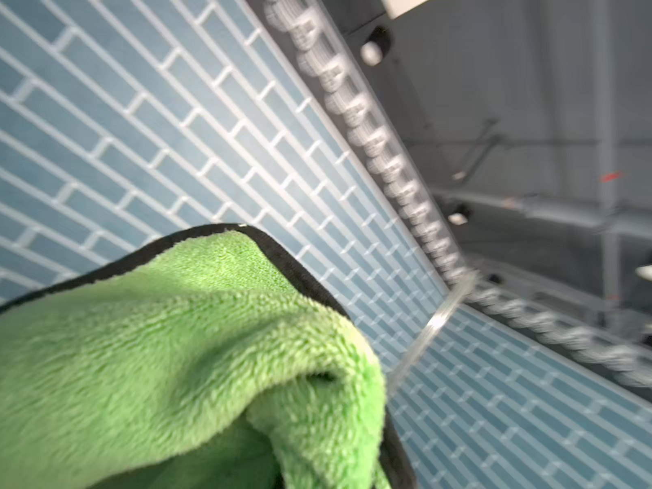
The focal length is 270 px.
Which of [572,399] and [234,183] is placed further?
[572,399]

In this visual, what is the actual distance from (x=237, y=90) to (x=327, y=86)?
0.155 meters

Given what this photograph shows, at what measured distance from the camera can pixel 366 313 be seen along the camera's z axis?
0.767 meters

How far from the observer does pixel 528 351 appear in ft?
2.479

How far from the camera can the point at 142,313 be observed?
59 mm

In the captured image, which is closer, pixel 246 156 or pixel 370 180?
pixel 246 156

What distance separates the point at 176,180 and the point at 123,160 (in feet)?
0.225

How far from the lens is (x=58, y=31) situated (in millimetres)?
320

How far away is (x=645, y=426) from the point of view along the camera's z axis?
1.829ft

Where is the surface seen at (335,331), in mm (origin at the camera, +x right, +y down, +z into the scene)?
(2, 19, 63)

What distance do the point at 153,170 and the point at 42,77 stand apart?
0.137 metres

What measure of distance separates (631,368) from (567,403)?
147 millimetres

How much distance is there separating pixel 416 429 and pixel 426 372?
0.162 metres

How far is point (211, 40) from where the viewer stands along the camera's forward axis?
1.294 feet

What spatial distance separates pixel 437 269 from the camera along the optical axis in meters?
0.918

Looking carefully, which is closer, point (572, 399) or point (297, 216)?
point (297, 216)

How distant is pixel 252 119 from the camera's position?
45.8 cm

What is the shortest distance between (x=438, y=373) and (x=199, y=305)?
966mm

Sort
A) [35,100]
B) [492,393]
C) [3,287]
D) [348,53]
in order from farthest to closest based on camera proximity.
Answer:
[492,393] → [348,53] → [3,287] → [35,100]

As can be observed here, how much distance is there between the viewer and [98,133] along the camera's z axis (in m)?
0.366

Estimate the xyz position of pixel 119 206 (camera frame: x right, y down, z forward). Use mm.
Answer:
(-307, -52, 405)

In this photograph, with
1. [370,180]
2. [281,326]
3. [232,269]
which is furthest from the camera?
[370,180]

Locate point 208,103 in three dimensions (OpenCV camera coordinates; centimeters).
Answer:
(-17.6, -19.5, 41.8)
